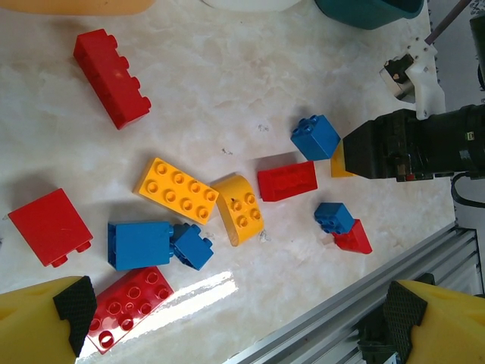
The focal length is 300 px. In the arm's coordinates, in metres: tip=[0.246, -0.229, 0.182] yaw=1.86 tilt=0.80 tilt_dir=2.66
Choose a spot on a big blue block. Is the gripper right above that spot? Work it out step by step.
Big blue block: at (139, 244)
Where the gripper would land: (124, 247)
Offset right in the picture ≈ 0.010 m
Offset up in the picture ≈ 0.001 m
Picture right, in the arm's axes = (cos(yaw), sin(yaw)) = (cos(1.86), sin(1.86)) = (-0.285, 0.958)
Picture up, in the arm's axes = (-sin(yaw), cos(yaw)) = (-0.958, -0.285)
Move = offset right × picture right + offset up × picture up = 0.010 × (-0.285, 0.958) + 0.001 × (-0.958, -0.285) = (-0.004, 0.009) m
Goal = tip + move = (0.246, -0.229) + (-0.004, 0.009) = (0.242, -0.220) m
Distance to move = √((-0.004)² + 0.009²) = 0.010 m
Lined up (within 0.02 m)? 0.010 < 0.02, so yes
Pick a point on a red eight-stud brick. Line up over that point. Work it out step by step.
Red eight-stud brick: at (129, 307)
Where the gripper would land: (124, 247)
Offset right in the picture ≈ 0.007 m
Offset up in the picture ≈ -0.045 m
Picture right, in the arm's axes = (cos(yaw), sin(yaw)) = (cos(1.86), sin(1.86)) = (-0.285, 0.958)
Picture up, in the arm's axes = (-sin(yaw), cos(yaw)) = (-0.958, -0.285)
Move = offset right × picture right + offset up × picture up = 0.007 × (-0.285, 0.958) + (-0.045) × (-0.958, -0.285) = (0.041, 0.020) m
Goal = tip + move = (0.246, -0.229) + (0.041, 0.020) = (0.287, -0.209) m
Distance to move = √(0.041² + 0.020²) = 0.046 m
Already lined up (within 0.02 m)? 0.046 ≥ 0.02, so no
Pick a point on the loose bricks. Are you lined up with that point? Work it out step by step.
Loose bricks: at (176, 189)
Where the gripper would land: (124, 247)
Offset right in the picture ≈ 0.041 m
Offset up in the picture ≈ 0.042 m
Picture right, in the arm's axes = (cos(yaw), sin(yaw)) = (cos(1.86), sin(1.86)) = (-0.285, 0.958)
Picture up, in the arm's axes = (-sin(yaw), cos(yaw)) = (-0.958, -0.285)
Move = offset right × picture right + offset up × picture up = 0.041 × (-0.285, 0.958) + 0.042 × (-0.958, -0.285) = (-0.052, 0.027) m
Goal = tip + move = (0.246, -0.229) + (-0.052, 0.027) = (0.194, -0.202) m
Distance to move = √((-0.052)² + 0.027²) = 0.059 m
Lined up (within 0.02 m)? 0.059 ≥ 0.02, so no
